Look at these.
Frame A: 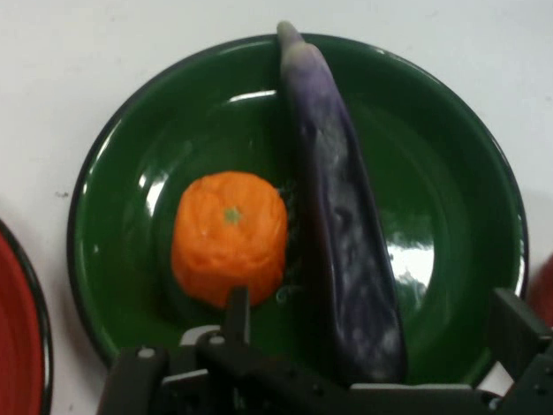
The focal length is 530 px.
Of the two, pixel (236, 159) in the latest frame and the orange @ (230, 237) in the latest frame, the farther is pixel (236, 159) in the latest frame.
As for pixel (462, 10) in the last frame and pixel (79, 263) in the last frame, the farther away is pixel (462, 10) in the last frame.
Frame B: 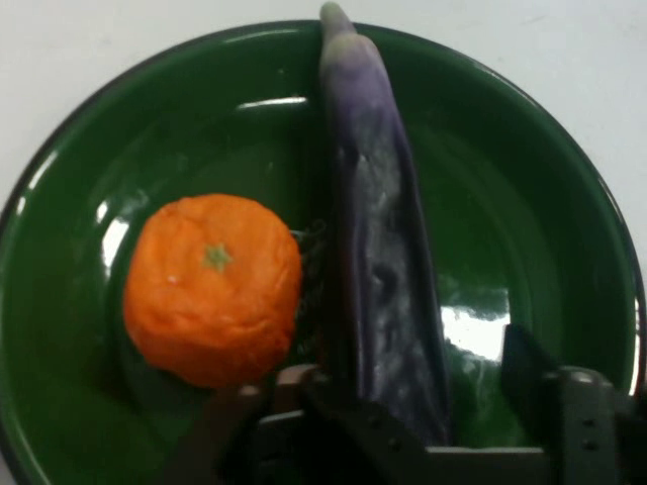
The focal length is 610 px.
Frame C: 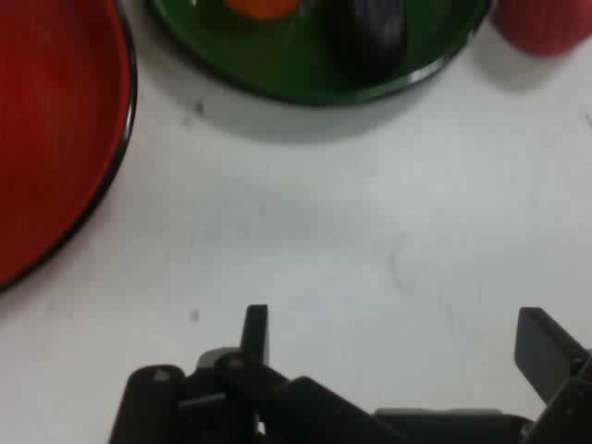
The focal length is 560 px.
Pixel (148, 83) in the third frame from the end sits 29.1 cm from the camera.
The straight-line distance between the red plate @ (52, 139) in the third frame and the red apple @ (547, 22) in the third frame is 29.2 cm.
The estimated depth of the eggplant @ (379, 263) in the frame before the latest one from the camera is 19.7 cm.
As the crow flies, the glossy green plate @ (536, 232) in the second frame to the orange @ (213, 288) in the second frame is 13.2 cm.
